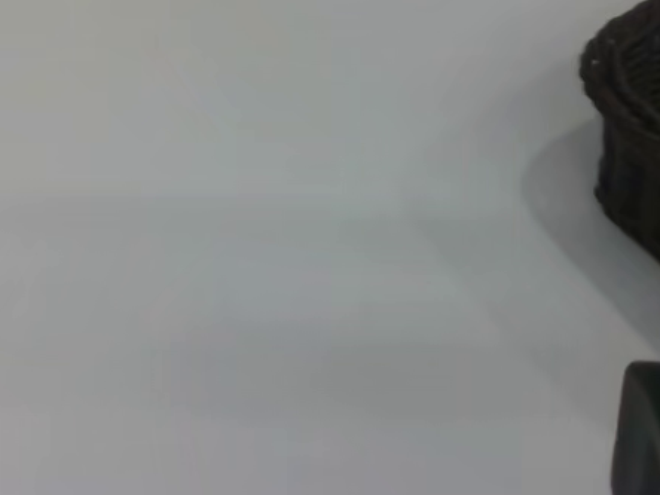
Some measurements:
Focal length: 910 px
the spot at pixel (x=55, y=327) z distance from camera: 18.3 inches
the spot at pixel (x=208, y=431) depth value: 17.2 inches
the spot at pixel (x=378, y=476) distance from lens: 16.7 inches
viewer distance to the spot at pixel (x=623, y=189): 17.9 inches
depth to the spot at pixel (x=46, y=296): 18.7 inches
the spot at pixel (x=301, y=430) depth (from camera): 17.2 inches
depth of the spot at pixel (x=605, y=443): 17.0 inches
